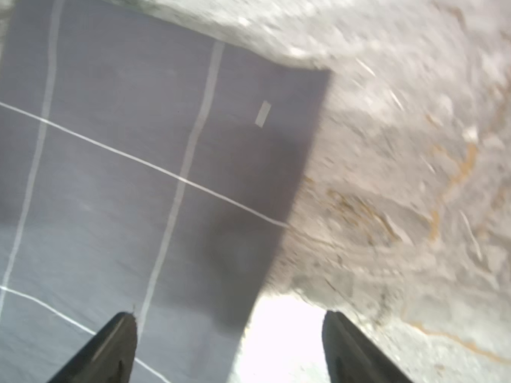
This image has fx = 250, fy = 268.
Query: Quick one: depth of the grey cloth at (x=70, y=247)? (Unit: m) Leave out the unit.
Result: 0.154
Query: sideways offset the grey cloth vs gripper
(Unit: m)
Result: left by 0.101
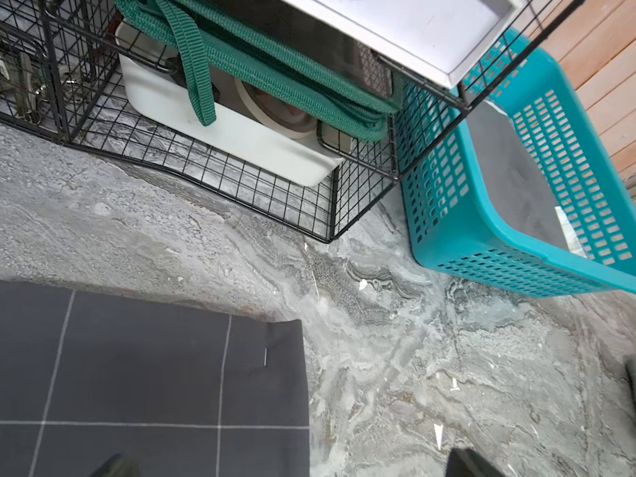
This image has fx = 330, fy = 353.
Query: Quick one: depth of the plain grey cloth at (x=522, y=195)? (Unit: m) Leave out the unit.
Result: 0.384
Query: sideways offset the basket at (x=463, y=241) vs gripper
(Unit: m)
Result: right by 0.138
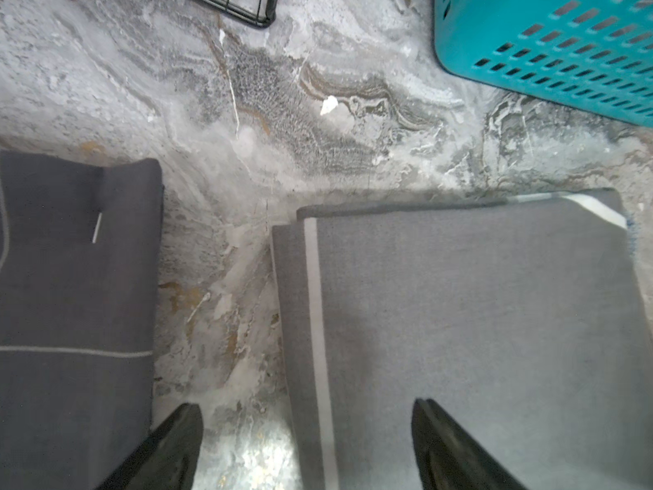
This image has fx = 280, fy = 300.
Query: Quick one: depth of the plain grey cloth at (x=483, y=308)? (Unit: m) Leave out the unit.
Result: 0.132
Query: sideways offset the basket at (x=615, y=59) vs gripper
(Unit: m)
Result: right by 0.152
